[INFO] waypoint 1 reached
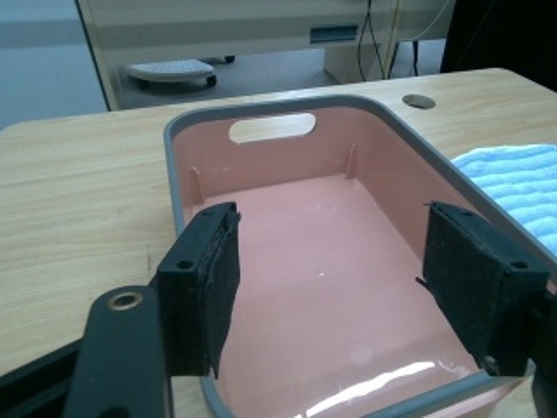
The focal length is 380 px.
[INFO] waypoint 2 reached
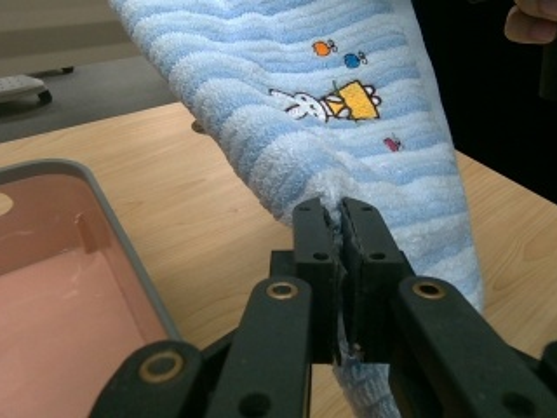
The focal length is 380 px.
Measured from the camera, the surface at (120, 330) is 0.27 m away.
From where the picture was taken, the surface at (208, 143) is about 0.47 m away.
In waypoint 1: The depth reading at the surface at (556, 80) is 1.12 m.
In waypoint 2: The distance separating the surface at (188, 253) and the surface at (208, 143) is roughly 0.18 m.
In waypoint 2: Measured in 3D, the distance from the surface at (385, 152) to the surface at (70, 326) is 0.25 m.
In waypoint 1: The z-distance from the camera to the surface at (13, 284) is 0.29 m.
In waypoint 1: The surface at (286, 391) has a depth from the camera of 0.23 m.
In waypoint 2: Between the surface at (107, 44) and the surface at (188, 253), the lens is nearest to the surface at (188, 253).
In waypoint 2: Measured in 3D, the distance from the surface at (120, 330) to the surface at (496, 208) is 0.39 m.
